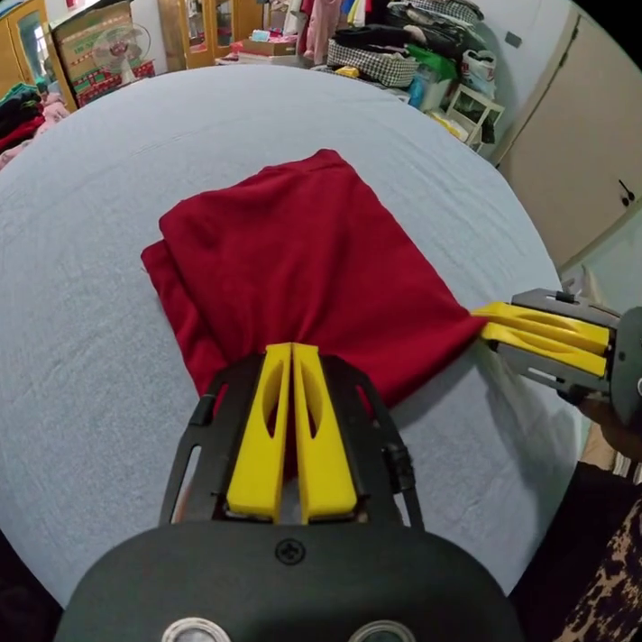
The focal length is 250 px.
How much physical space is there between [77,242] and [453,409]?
0.391 m

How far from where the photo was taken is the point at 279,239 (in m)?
0.191

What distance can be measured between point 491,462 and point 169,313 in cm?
28.4

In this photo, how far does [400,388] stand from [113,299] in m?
0.235

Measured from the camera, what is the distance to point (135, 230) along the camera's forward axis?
0.198 meters

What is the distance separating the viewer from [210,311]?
0.158 meters

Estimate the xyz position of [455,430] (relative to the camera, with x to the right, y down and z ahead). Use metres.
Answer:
(0.109, 0.082, 0.175)

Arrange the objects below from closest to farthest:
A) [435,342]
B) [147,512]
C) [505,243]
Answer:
1. [147,512]
2. [435,342]
3. [505,243]

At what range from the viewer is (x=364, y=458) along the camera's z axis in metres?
0.069

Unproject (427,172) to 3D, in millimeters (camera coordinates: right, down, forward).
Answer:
(151, -206, 310)

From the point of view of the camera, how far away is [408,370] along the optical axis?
16.9cm

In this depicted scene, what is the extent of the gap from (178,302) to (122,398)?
8.1 centimetres

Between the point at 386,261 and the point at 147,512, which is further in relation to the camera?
the point at 386,261

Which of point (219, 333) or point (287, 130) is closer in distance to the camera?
point (219, 333)

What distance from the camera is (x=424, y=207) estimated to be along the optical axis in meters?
0.271

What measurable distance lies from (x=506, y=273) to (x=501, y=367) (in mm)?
121

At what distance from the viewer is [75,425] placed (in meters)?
0.118

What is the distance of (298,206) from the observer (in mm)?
205

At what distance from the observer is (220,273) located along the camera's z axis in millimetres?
170

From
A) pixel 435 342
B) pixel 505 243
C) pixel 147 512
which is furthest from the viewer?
pixel 505 243

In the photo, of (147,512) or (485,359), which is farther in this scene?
(485,359)

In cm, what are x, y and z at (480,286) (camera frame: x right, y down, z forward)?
(16.5, -3.9, 23.8)

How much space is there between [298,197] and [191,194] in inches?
4.60
